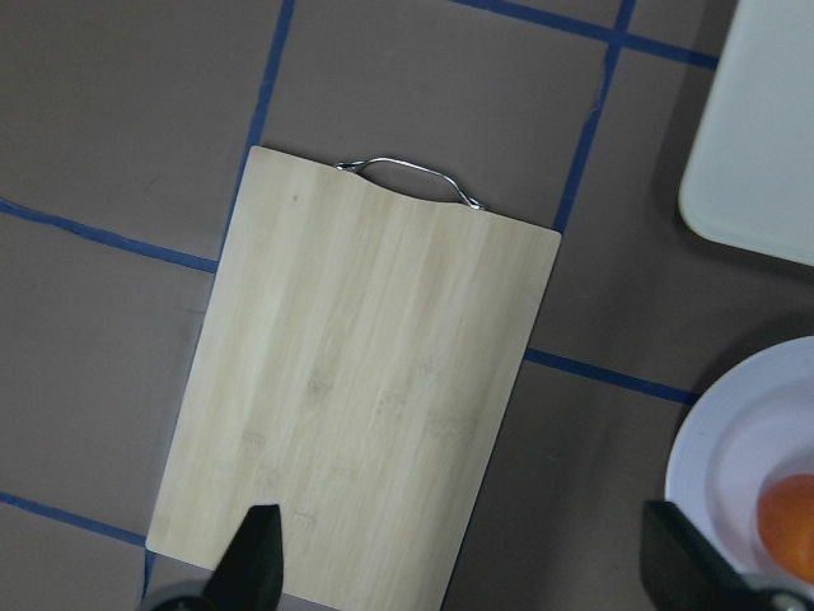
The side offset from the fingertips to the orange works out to 259 millimeters to the right.
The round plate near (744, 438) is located 370 millimeters from the end effector's fingertips.
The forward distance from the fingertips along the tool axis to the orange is 257 millimeters.
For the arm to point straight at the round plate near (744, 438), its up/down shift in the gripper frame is 72 millimeters down.
